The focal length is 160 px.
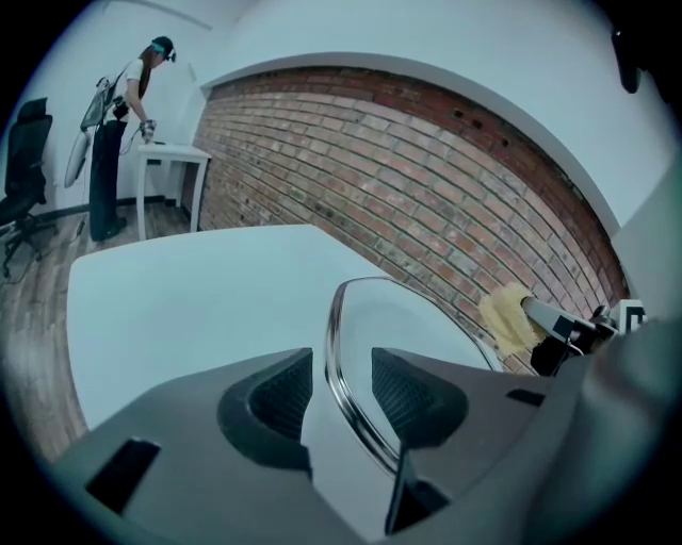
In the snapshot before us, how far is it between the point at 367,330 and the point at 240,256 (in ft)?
0.78

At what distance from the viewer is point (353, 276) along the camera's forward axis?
0.37 m

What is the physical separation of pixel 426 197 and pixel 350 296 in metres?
0.45

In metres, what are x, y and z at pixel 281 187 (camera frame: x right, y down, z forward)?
(-0.300, -0.409, 0.706)

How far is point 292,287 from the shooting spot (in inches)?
9.65

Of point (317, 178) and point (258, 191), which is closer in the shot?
point (317, 178)

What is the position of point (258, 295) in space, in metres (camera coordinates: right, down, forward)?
(-0.114, 0.032, 0.200)

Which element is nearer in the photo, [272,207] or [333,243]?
[333,243]

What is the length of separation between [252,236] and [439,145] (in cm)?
64.1

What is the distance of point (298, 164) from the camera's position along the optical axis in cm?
64.1

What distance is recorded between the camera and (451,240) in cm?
48.8

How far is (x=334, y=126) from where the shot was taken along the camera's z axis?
21.11 inches

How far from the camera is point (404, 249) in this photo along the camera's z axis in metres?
0.56

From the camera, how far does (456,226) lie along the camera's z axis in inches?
18.50

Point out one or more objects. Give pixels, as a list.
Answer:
- person [116,128]

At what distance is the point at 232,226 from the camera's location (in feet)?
3.06

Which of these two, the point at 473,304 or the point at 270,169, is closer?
the point at 473,304

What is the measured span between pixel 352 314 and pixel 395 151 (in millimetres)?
575
